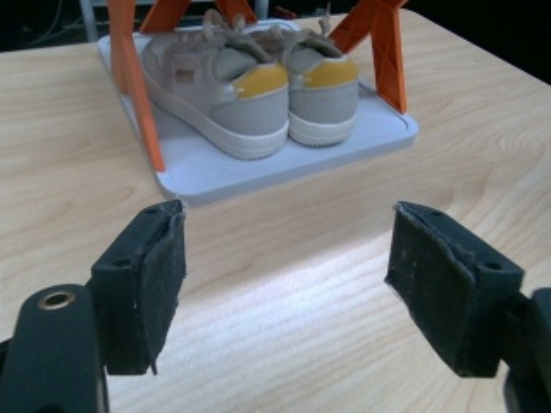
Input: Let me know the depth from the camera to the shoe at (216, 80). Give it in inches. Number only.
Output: 10.3
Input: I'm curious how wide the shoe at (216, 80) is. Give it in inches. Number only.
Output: 3.1
